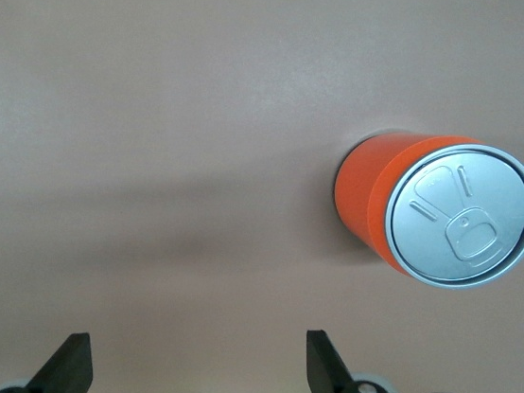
Left/right offset of the can with respect to the end effector, in cm?
About 24.7 cm right, I think.

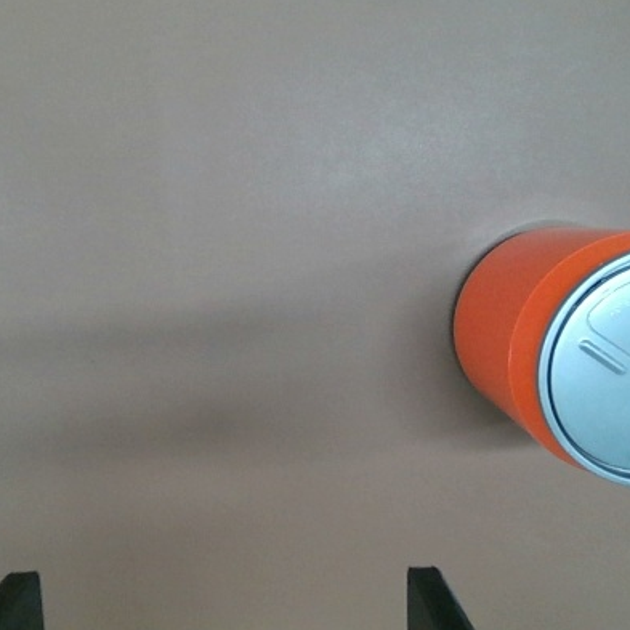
Left/right offset of the can with respect to the end effector, in cm?
About 24.8 cm right, I think.

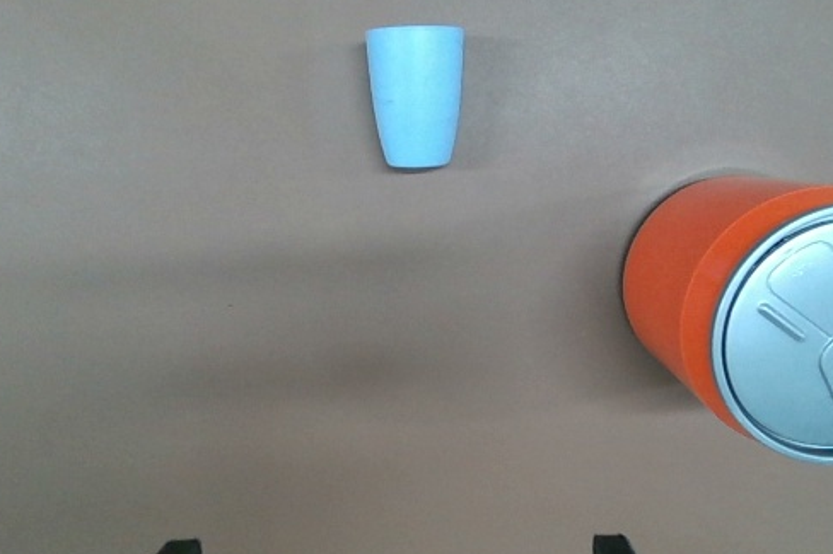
Left/right offset of the can with respect to the end effector, in cm?
About 23.7 cm right, I think.

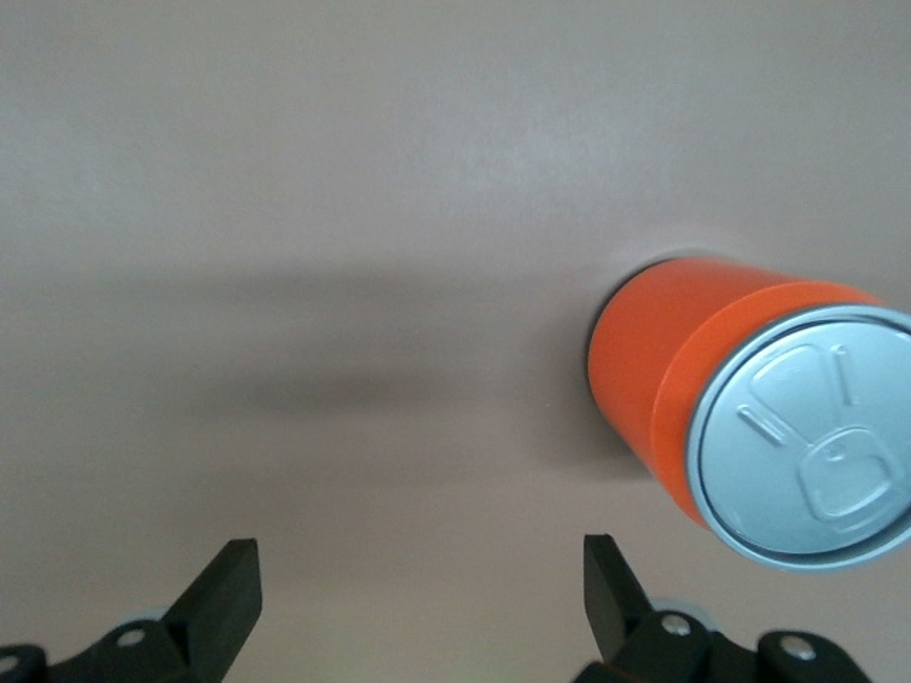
Left/right offset of the can with respect to the end effector, in cm?
About 17.9 cm right, I think.

